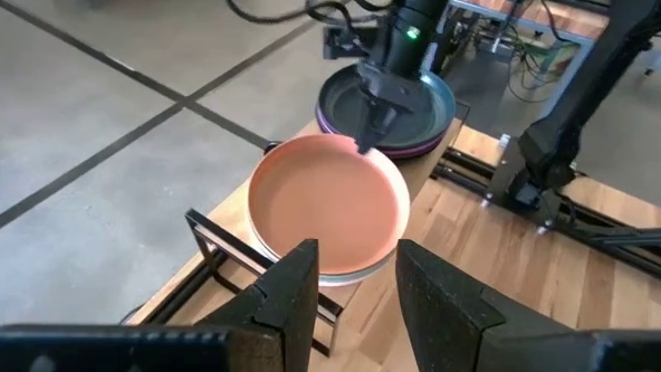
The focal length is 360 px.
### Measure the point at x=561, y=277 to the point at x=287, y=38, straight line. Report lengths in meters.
The direct distance between the point at x=561, y=277 and the point at x=287, y=38 works out to 2.629 meters.

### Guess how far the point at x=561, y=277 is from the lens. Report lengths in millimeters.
The point at x=561, y=277 has a depth from the camera of 591 millimeters.

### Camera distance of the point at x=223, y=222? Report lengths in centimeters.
Along the camera's viewing axis, the point at x=223, y=222 is 43.4 centimeters out.

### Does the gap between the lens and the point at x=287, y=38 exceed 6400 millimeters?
No.

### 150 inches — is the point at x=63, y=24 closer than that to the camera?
Yes.

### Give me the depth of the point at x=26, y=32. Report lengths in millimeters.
The distance between the lens and the point at x=26, y=32 is 2518 millimeters.

